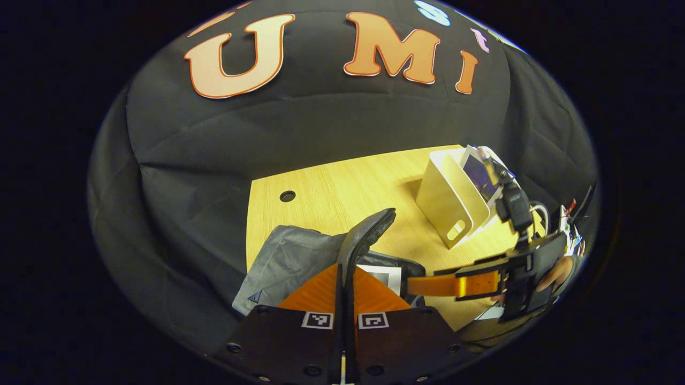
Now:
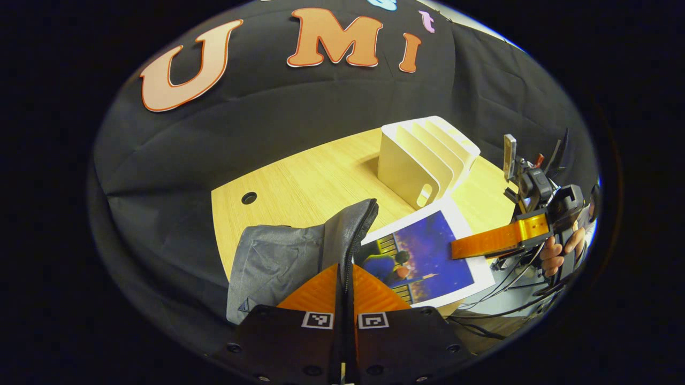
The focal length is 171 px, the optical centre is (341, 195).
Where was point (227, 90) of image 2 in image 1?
[281, 88]
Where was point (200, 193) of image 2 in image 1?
[241, 180]
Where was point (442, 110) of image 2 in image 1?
[492, 139]
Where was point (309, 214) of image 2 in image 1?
[341, 225]
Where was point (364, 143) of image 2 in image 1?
[410, 162]
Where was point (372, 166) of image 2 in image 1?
[413, 189]
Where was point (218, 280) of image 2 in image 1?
[236, 265]
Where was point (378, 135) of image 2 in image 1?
[425, 158]
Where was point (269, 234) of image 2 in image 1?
[298, 236]
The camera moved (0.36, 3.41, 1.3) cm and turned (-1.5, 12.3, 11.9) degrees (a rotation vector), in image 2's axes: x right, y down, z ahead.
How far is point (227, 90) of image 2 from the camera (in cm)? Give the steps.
Match in image 1: (281, 88)
Lens distortion: too large to triangulate
Depth ≈ 33.8 cm
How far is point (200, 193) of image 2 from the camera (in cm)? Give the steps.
Match in image 1: (241, 180)
Lens distortion: too large to triangulate
Depth ≈ 52.7 cm
